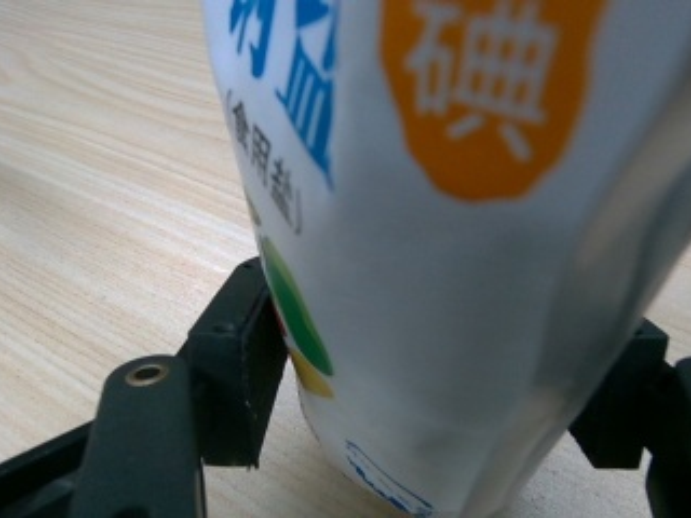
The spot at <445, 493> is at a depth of 7.2 centimetres.
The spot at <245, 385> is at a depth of 7.2 centimetres.
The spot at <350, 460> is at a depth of 7.9 centimetres.
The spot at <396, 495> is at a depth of 7.6 centimetres.
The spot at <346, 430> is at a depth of 7.2 centimetres.
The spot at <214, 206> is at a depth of 18.0 centimetres.
